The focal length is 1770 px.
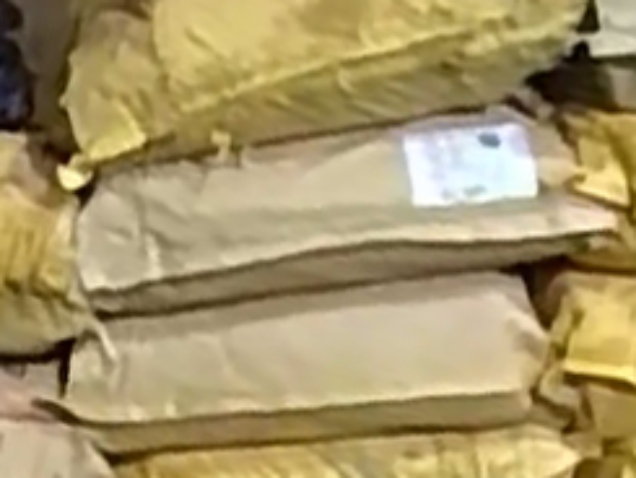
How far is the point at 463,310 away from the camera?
1.449 metres

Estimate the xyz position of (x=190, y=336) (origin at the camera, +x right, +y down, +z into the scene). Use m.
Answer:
(-0.100, 0.076, 1.399)

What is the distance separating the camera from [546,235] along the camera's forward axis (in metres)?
1.439

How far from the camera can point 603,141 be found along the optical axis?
141.7cm

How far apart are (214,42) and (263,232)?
15.9cm

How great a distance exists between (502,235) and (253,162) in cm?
21.7

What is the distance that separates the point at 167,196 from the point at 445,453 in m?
0.313

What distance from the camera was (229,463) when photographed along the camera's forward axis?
145.0cm

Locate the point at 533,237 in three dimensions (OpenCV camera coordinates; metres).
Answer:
(0.174, -0.001, 1.440)

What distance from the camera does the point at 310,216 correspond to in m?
1.402

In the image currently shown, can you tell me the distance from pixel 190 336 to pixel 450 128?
10.30 inches

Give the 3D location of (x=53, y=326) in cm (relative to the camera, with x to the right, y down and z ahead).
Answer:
(-20.7, 6.8, 138.6)

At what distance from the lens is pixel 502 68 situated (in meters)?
1.374

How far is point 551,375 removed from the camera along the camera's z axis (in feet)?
4.735

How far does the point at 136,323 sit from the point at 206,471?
15.0cm

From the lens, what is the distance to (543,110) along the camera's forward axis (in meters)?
1.396

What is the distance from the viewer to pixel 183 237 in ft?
4.522

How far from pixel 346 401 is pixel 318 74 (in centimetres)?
26.0
